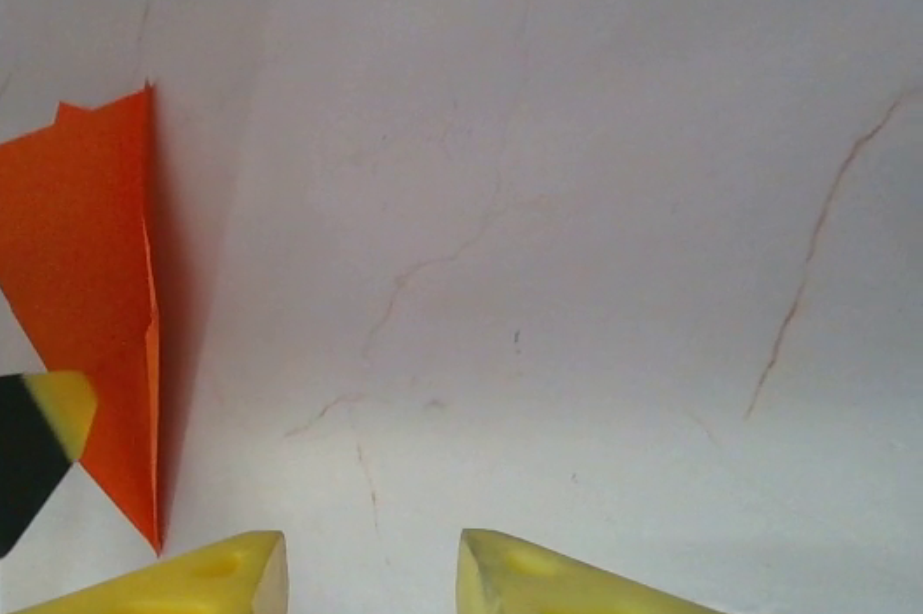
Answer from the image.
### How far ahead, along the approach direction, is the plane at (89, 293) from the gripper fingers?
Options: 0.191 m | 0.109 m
0.191 m

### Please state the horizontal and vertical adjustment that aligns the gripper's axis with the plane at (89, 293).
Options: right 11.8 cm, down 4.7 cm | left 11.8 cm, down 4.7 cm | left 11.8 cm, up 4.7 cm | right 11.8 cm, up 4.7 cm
left 11.8 cm, down 4.7 cm

